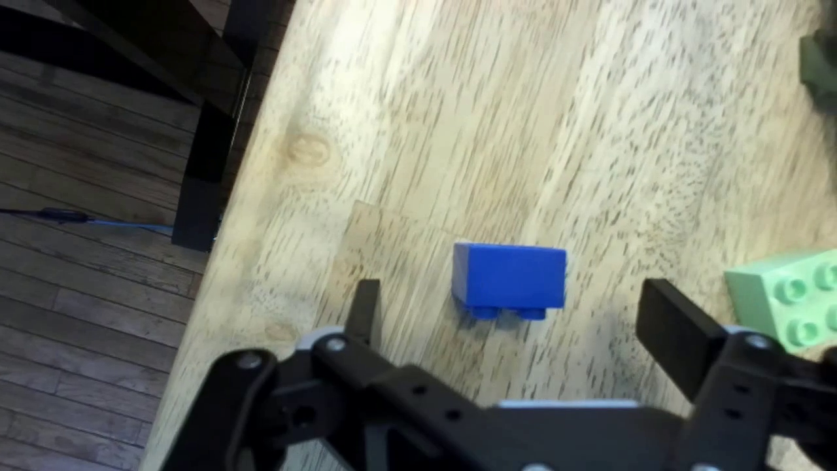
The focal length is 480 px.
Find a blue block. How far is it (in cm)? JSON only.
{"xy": [515, 279], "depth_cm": 15.1}
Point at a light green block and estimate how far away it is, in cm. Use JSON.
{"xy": [794, 297], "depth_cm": 16.7}
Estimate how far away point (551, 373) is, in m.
0.184
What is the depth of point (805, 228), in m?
0.189
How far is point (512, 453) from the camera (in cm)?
7.3
